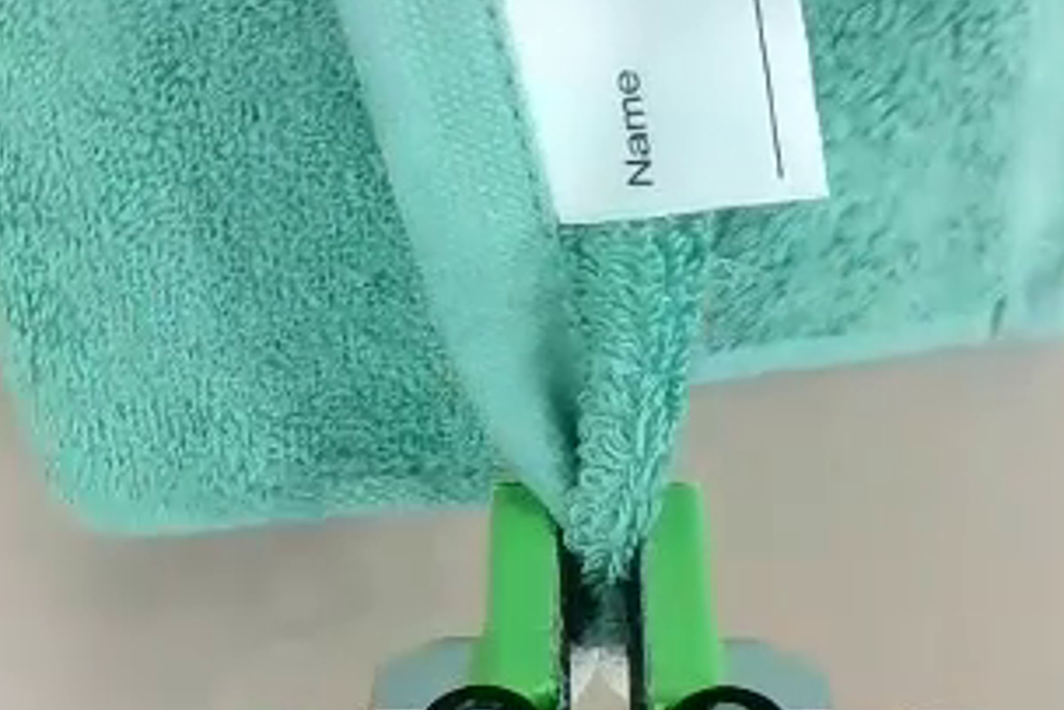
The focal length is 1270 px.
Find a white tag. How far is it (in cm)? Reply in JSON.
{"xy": [656, 57], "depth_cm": 12.8}
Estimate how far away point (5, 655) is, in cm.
20.2
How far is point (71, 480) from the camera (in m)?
0.191
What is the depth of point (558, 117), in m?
0.131
